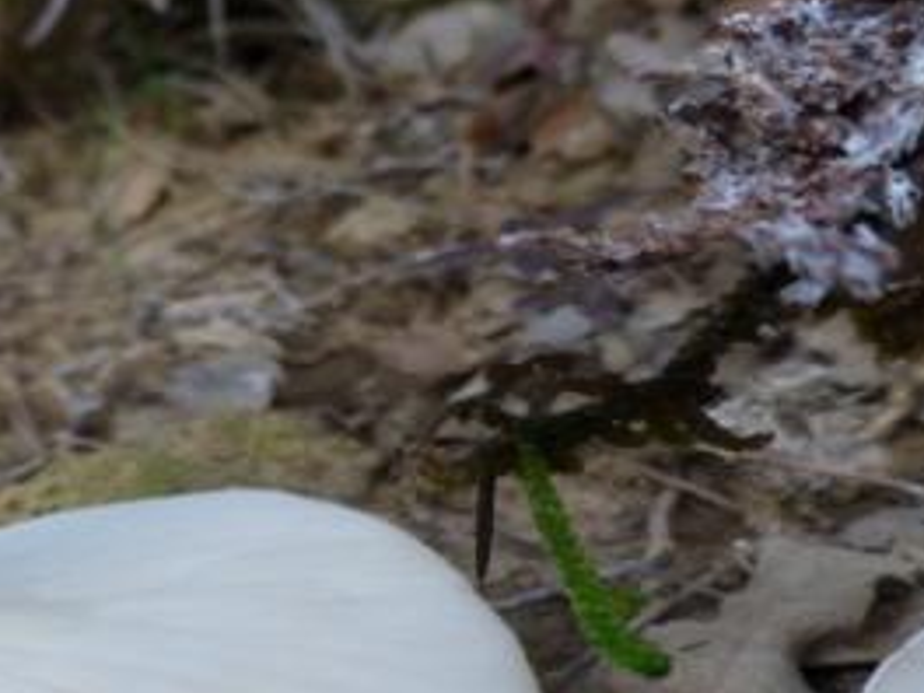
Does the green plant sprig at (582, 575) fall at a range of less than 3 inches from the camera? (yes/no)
No.

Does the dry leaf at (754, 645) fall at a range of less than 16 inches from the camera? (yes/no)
Yes.

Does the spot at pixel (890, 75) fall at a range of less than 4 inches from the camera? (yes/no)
No.

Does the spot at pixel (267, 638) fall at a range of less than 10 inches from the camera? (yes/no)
Yes.

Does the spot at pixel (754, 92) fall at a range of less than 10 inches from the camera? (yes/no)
Yes.

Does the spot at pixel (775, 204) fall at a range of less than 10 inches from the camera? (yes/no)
Yes.

